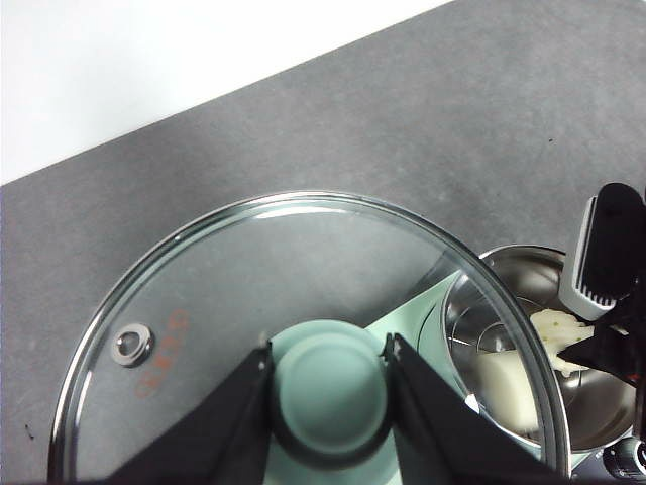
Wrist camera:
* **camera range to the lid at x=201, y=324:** 15.1 cm
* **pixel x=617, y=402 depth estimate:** 34.4 cm
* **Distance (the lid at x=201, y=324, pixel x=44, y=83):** 43.4 cm
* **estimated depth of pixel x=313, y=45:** 64.4 cm
